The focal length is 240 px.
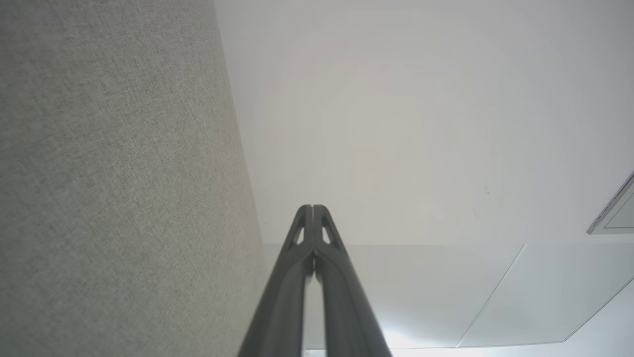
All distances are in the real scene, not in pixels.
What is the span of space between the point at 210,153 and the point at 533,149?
0.572 m

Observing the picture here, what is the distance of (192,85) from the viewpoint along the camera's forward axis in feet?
0.845

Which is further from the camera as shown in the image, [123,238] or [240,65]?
[240,65]

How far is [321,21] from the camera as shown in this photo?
1.289 ft

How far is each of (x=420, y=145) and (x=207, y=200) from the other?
38.2 centimetres

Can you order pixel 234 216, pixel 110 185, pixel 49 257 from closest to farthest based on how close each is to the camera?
1. pixel 49 257
2. pixel 110 185
3. pixel 234 216

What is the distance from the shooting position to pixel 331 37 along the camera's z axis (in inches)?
15.71

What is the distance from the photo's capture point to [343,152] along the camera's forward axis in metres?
0.509

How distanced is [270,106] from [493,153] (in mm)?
439

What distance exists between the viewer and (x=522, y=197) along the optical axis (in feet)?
1.777

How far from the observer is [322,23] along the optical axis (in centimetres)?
39.4

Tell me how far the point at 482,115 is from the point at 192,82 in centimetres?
46.0

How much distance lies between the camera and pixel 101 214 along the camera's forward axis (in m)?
0.141

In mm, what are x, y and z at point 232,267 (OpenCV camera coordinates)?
(-126, 117, 362)

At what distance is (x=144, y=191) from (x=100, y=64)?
0.085 metres

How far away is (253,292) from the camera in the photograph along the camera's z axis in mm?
490

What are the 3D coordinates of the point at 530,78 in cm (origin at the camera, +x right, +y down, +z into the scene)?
(35.9, -18.6, 38.9)

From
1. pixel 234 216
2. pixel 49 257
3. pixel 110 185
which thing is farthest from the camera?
pixel 234 216

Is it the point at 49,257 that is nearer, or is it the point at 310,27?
the point at 49,257

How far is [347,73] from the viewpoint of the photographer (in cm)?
40.7

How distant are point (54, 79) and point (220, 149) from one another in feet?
0.724

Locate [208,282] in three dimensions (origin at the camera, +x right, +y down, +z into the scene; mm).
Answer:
(-124, 107, 275)
